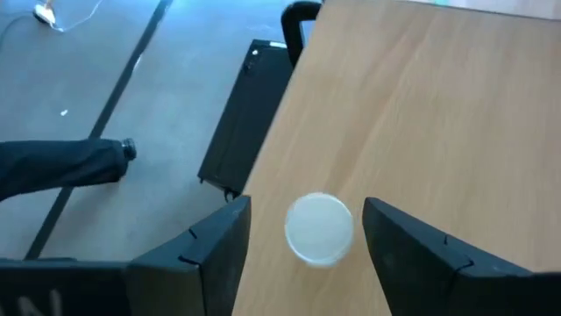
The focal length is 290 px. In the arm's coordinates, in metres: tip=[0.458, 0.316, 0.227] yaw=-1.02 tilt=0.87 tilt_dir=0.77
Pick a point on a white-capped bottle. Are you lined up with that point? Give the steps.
White-capped bottle: at (319, 229)
Going straight down, the gripper lands at: (309, 211)
Error right in the image ≈ 0.004 m
Error up in the image ≈ -0.007 m
Image right, in the arm's axes = (cos(yaw), sin(yaw)) = (cos(-1.02), sin(-1.02)) = (0.523, -0.852)
Image up, in the arm's axes = (-sin(yaw), cos(yaw)) = (0.852, 0.523)
Move = error right × image right + error up × image up = 0.004 × (0.523, -0.852) + (-0.007) × (0.852, 0.523) = (-0.004, -0.007) m
New position = tip + move = (0.458, 0.316) + (-0.004, -0.007) = (0.454, 0.309) m
Distance to move = √((-0.004)² + (-0.007)²) = 0.008 m
Lined up (within 0.02 m)? 0.008 < 0.02, so yes
